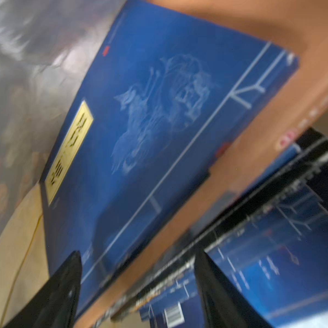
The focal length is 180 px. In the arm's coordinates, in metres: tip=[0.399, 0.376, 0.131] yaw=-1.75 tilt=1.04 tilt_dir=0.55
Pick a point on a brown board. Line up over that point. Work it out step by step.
Brown board: pixel (266, 136)
Where the gripper would land: (140, 264)
Gap right in the picture ≈ 0.062 m
Gap up in the picture ≈ 0.049 m
Picture right, in the arm's axes = (cos(yaw), sin(yaw)) = (cos(-1.75), sin(-1.75)) = (-0.178, -0.984)
Picture up, in the arm's axes = (-sin(yaw), cos(yaw)) = (0.984, -0.178)
Move = gap right × picture right + gap up × picture up = 0.062 × (-0.178, -0.984) + 0.049 × (0.984, -0.178) = (0.037, -0.070) m
New position = tip + move = (0.399, 0.376) + (0.037, -0.070) = (0.436, 0.306) m
Distance to move = √(0.037² + (-0.070)²) = 0.079 m
Lined up already (within 0.02 m)? 0.079 ≥ 0.02, so no
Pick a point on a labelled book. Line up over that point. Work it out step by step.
Labelled book: pixel (153, 127)
Where the gripper would land: (140, 264)
Gap right in the picture ≈ 0.018 m
Gap up in the picture ≈ 0.064 m
Picture right, in the arm's axes = (cos(yaw), sin(yaw)) = (cos(-1.75), sin(-1.75)) = (-0.178, -0.984)
Picture up, in the arm's axes = (-sin(yaw), cos(yaw)) = (0.984, -0.178)
Move = gap right × picture right + gap up × picture up = 0.018 × (-0.178, -0.984) + 0.064 × (0.984, -0.178) = (0.060, -0.029) m
New position = tip + move = (0.399, 0.376) + (0.060, -0.029) = (0.459, 0.347) m
Distance to move = √(0.060² + (-0.029)²) = 0.067 m
Lined up already (within 0.02 m)? 0.067 ≥ 0.02, so no
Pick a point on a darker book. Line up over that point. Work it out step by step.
Darker book: pixel (309, 240)
Where the gripper would land: (140, 264)
Gap right in the picture ≈ 0.057 m
Gap up in the picture ≈ 0.009 m
Picture right, in the arm's axes = (cos(yaw), sin(yaw)) = (cos(-1.75), sin(-1.75)) = (-0.178, -0.984)
Picture up, in the arm's axes = (-sin(yaw), cos(yaw)) = (0.984, -0.178)
Move = gap right × picture right + gap up × picture up = 0.057 × (-0.178, -0.984) + 0.009 × (0.984, -0.178) = (-0.001, -0.058) m
New position = tip + move = (0.399, 0.376) + (-0.001, -0.058) = (0.398, 0.318) m
Distance to move = √((-0.001)² + (-0.058)²) = 0.058 m
Lined up already (within 0.02 m)? 0.058 ≥ 0.02, so no
